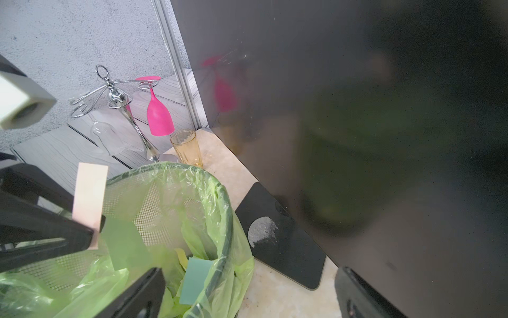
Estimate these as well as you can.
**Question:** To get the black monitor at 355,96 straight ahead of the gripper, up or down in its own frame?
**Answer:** up

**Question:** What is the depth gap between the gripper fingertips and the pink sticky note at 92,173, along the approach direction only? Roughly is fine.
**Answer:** 0.08 meters

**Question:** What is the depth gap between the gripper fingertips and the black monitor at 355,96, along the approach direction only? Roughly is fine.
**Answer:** 0.06 meters

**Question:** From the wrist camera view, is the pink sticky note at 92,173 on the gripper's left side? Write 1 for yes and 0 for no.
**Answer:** 1

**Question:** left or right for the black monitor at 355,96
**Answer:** right

